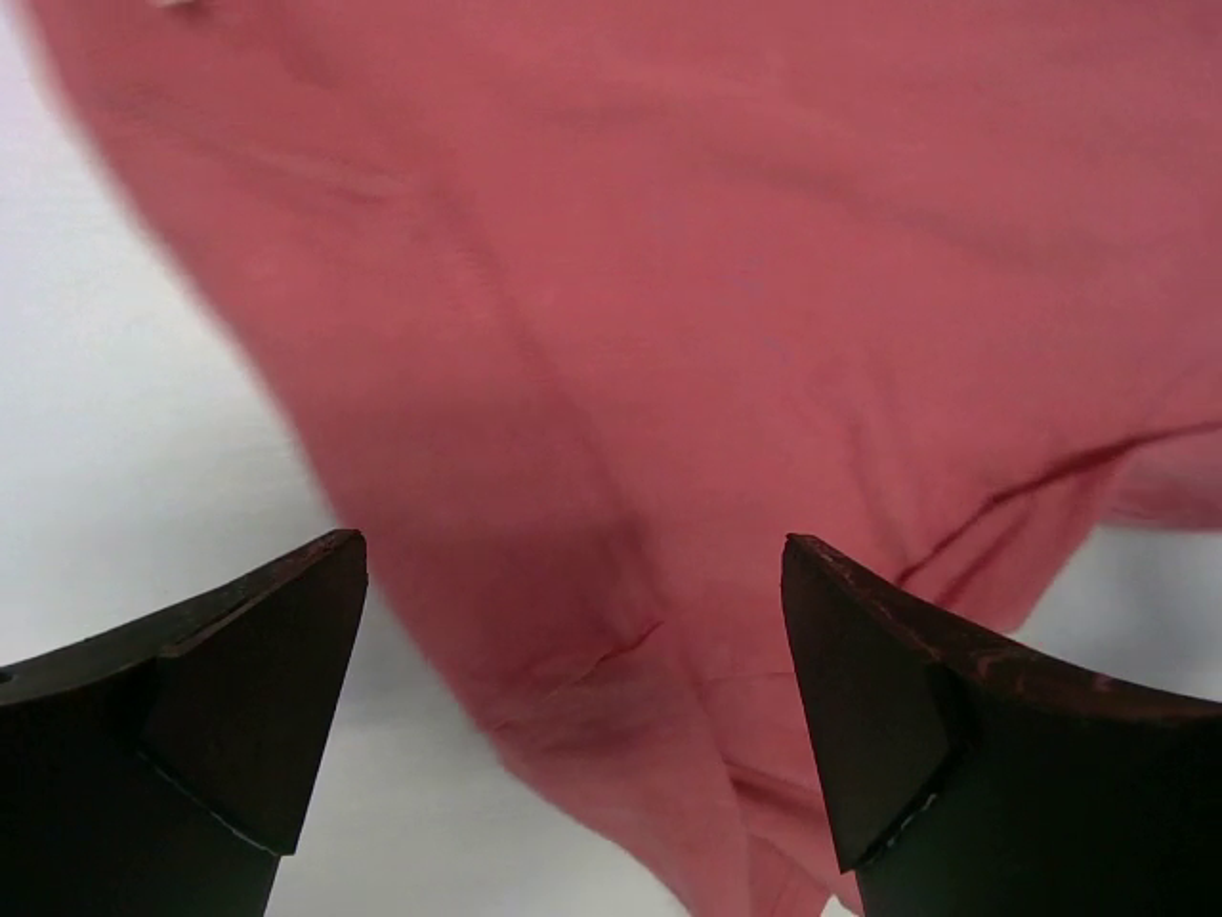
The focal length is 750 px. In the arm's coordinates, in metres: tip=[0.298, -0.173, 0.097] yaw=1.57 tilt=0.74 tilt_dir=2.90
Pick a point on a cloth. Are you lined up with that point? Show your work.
Cloth: pixel (613, 295)
Spot straight below the gripper: (525, 477)
Offset right in the picture ≈ 0.027 m
Offset up in the picture ≈ 0.053 m
Picture right, in the arm's axes = (cos(yaw), sin(yaw)) = (cos(1.57), sin(1.57)) = (0.001, 1.000)
Picture up, in the arm's axes = (-sin(yaw), cos(yaw)) = (-1.000, 0.001)
Move = offset right × picture right + offset up × picture up = 0.027 × (0.001, 1.000) + 0.053 × (-1.000, 0.001) = (-0.053, 0.027) m
Target = tip + move = (0.298, -0.173) + (-0.053, 0.027) = (0.245, -0.146) m
Length of the move = √((-0.053)² + 0.027²) = 0.059 m
Lined up (within 0.02 m)? 0.059 ≥ 0.02, so no
